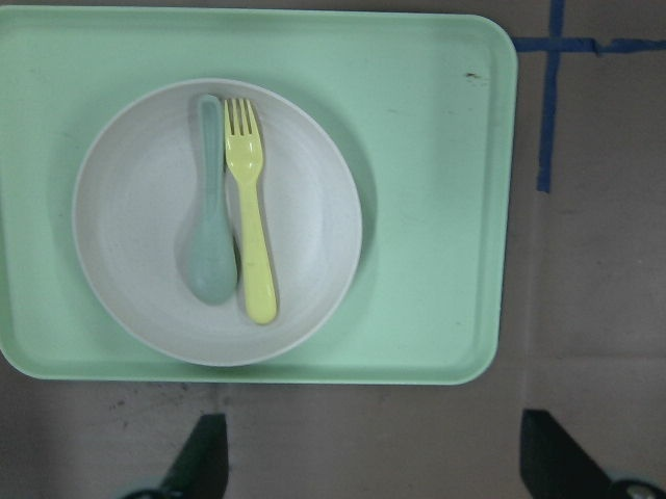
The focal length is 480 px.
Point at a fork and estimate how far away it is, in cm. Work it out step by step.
Location: (244, 150)
Edges: (239, 99), (259, 323)
Size in pixels = sqrt((259 - 239)**2 + (323 - 99)**2) = 225 px
Actual size ~ 16.2 cm
Distance = focal length * actual size / size in pixels = 480 * 16.2 / 225 = 34.6 cm
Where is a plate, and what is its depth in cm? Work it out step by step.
Location: (137, 192)
Edges: (152, 92), (282, 352)
Size in pixels = sqrt((282 - 152)**2 + (352 - 92)**2) = 291 px
Actual size ~ 20.3 cm
Distance = focal length * actual size / size in pixels = 480 * 20.3 / 291 = 33.5 cm
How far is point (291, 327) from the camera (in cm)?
36.5
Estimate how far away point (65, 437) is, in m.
0.38
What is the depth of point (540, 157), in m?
0.35
